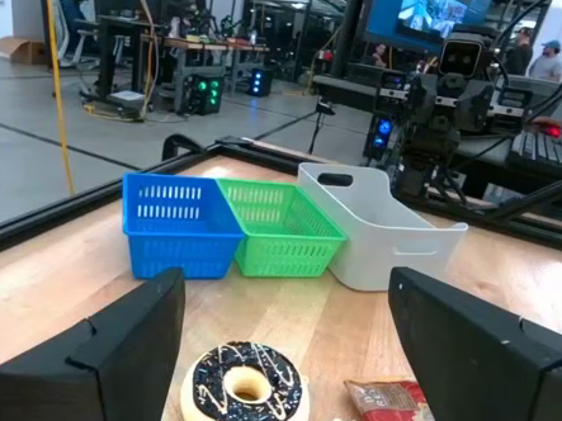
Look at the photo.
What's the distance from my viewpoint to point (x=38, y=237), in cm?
40.8 cm.
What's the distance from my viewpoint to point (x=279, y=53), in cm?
523.0 cm.
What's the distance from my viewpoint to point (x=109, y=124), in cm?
384.8 cm.
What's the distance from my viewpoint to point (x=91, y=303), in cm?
33.7 cm.
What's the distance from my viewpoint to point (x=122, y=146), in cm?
334.5 cm.
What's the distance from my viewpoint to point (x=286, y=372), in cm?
27.6 cm.
